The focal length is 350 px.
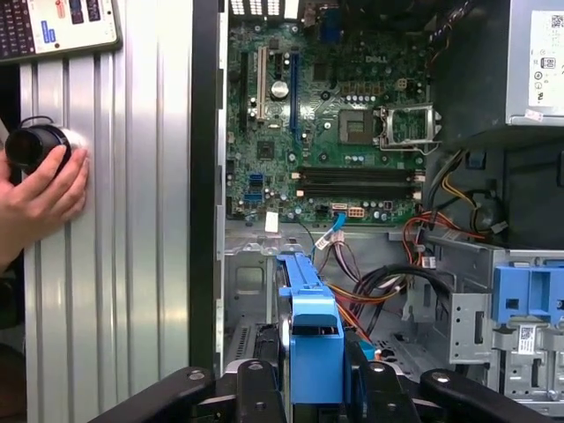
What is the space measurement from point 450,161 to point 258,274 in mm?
277

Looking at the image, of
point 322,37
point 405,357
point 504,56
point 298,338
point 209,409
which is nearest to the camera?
point 209,409

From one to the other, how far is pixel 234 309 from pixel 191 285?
0.19 metres

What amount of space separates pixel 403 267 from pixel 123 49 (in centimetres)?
43.2

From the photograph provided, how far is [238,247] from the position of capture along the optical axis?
1.051ft

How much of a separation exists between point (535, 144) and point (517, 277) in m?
0.18

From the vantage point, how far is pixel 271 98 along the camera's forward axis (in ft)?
1.39

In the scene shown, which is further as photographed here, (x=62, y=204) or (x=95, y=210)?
(x=95, y=210)

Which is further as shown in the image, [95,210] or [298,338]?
[95,210]

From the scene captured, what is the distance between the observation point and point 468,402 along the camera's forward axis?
0.09 metres

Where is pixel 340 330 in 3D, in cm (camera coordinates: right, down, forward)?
(2.3, 4.5, 13.7)

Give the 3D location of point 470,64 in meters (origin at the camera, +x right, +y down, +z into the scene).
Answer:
(0.189, -0.152, 0.347)

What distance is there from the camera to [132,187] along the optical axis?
1.453ft

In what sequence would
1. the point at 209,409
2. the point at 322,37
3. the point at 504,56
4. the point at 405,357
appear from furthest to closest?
the point at 322,37, the point at 405,357, the point at 504,56, the point at 209,409

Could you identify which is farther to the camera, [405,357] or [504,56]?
[405,357]

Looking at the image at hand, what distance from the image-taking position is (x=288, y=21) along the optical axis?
16.62 inches

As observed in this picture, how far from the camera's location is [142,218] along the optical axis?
0.44m

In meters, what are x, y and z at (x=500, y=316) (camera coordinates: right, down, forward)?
(0.181, 0.084, 0.286)

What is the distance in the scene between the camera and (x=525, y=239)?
401 millimetres

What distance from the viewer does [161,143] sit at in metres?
0.44

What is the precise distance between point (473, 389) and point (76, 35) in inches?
20.70

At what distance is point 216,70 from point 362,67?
226 millimetres

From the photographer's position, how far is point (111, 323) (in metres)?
0.44
